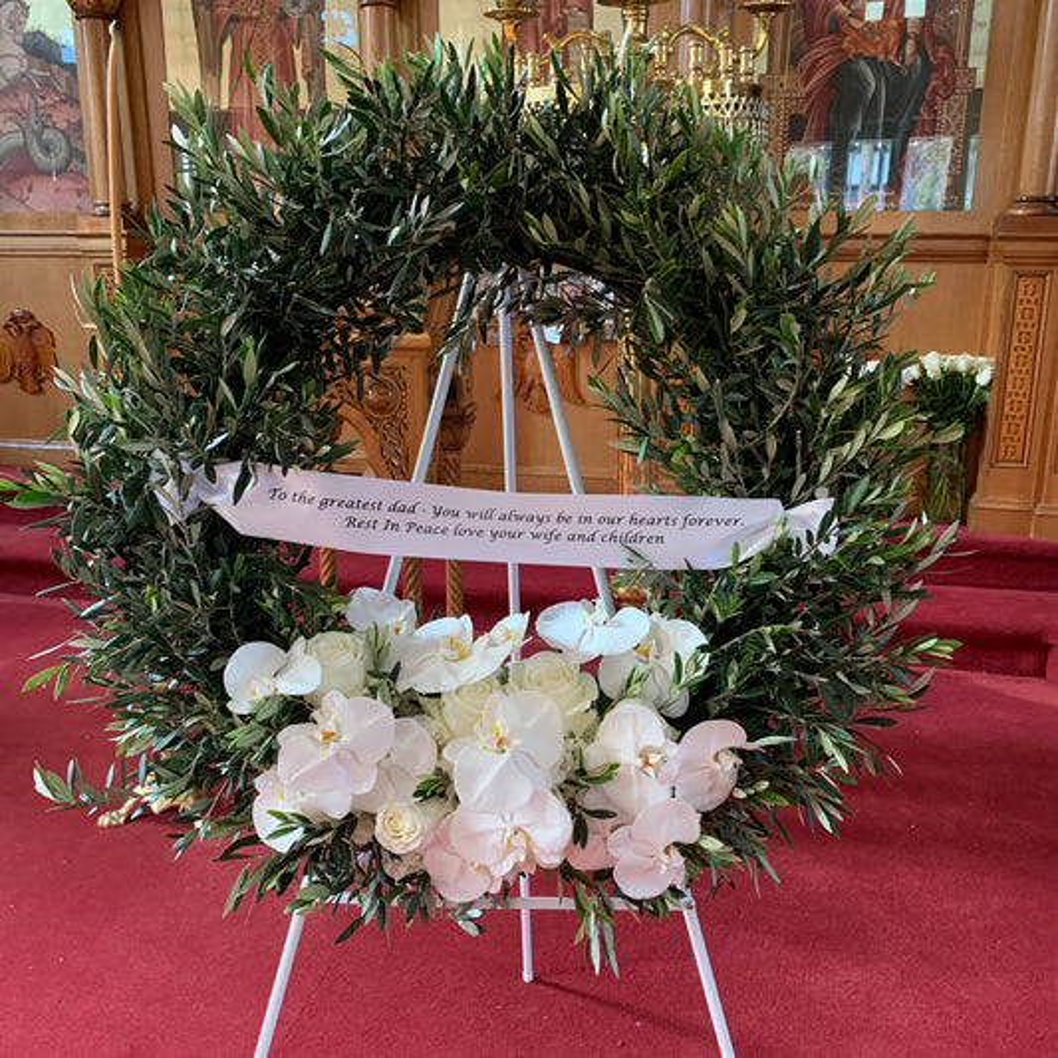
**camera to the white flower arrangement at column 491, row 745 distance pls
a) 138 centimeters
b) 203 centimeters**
a

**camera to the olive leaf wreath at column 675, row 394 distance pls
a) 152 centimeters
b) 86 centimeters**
a

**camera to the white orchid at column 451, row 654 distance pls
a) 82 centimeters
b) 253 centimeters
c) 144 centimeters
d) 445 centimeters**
c

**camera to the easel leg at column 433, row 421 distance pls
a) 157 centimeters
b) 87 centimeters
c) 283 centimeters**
a

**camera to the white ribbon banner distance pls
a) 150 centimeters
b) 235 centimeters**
a

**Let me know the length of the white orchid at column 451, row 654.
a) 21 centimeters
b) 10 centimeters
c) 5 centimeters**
b

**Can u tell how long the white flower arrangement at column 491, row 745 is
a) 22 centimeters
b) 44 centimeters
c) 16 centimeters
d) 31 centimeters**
b

